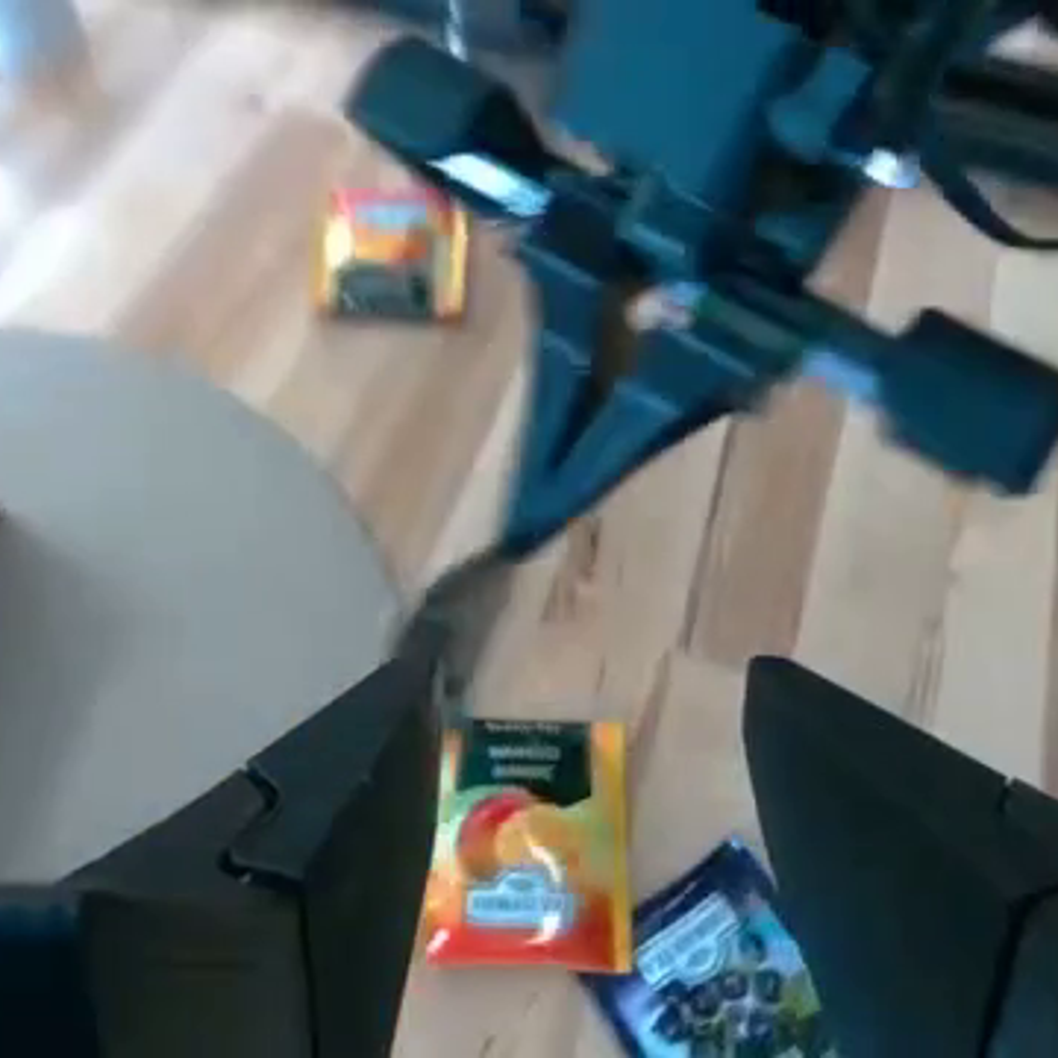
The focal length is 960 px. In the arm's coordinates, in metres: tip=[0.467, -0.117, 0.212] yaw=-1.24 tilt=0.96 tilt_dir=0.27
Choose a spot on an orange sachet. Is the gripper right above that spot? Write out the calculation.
Orange sachet: pixel (527, 839)
Spot straight below the gripper: (503, 1000)
Error right in the image ≈ 0.006 m
Error up in the image ≈ 0.045 m
Image right, in the arm's axes = (cos(yaw), sin(yaw)) = (cos(-1.24), sin(-1.24)) = (0.325, -0.946)
Image up, in the arm's axes = (-sin(yaw), cos(yaw)) = (0.946, 0.325)
Move = error right * image right + error up * image up = 0.006 * (0.325, -0.946) + 0.045 * (0.946, 0.325) = (0.045, 0.009) m
Goal = tip + move = (0.467, -0.117) + (0.045, 0.009) = (0.512, -0.108) m
Length of the move = sqrt(0.045^2 + 0.009^2) = 0.046 m
Lined up (within 0.02 m)? 0.046 >= 0.02, so no
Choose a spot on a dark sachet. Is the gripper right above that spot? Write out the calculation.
Dark sachet: pixel (712, 941)
Spot straight below the gripper: (503, 1000)
Error right in the image ≈ 0.061 m
Error up in the image ≈ 0.016 m
Image right, in the arm's axes = (cos(yaw), sin(yaw)) = (cos(-1.24), sin(-1.24)) = (0.325, -0.946)
Image up, in the arm's axes = (-sin(yaw), cos(yaw)) = (0.946, 0.325)
Move = error right * image right + error up * image up = 0.061 * (0.325, -0.946) + 0.016 * (0.946, 0.325) = (0.035, -0.053) m
Goal = tip + move = (0.467, -0.117) + (0.035, -0.053) = (0.502, -0.170) m
Length of the move = sqrt(0.035^2 + (-0.053)^2) = 0.064 m
Lined up (within 0.02 m)? 0.064 >= 0.02, so no
